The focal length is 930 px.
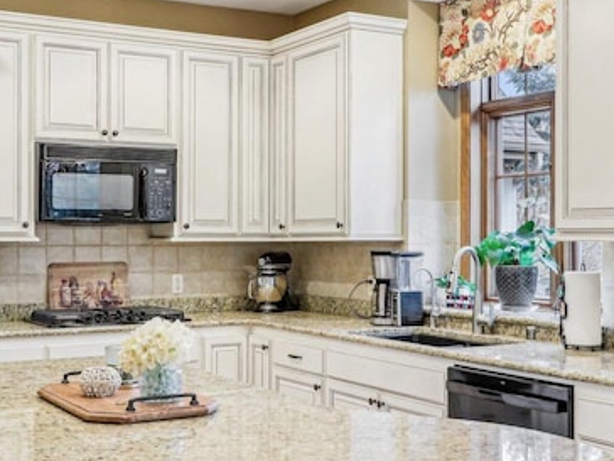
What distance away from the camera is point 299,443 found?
6.47 feet

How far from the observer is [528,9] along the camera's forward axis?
4.14 meters

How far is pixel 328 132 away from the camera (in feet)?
15.5

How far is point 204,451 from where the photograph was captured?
1.90 meters

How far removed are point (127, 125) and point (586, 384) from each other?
278 centimetres

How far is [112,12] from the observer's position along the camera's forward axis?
506 centimetres

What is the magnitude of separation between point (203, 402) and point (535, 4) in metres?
2.61

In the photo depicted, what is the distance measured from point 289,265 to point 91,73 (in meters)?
1.55

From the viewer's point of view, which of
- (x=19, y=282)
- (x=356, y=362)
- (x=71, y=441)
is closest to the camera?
(x=71, y=441)

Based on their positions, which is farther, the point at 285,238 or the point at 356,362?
the point at 285,238

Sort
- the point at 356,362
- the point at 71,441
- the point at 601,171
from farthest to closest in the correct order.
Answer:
the point at 356,362
the point at 601,171
the point at 71,441

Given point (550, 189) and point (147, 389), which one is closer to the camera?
point (147, 389)

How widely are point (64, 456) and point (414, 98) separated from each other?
3204 mm

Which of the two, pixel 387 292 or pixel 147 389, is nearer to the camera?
pixel 147 389

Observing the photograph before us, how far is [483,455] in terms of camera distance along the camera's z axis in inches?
74.2

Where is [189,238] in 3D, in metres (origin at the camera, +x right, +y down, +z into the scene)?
(-0.63, 0.05, 4.96)

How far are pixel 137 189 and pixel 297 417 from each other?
275 cm

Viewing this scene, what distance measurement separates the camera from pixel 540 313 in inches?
160

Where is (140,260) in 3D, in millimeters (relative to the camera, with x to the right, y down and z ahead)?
(-928, 170, 5144)

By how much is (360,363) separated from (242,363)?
98 centimetres

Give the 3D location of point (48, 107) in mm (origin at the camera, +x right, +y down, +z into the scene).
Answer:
(-1281, -609, 4545)

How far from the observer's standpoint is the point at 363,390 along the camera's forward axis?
3967 mm

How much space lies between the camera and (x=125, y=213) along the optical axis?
15.6ft
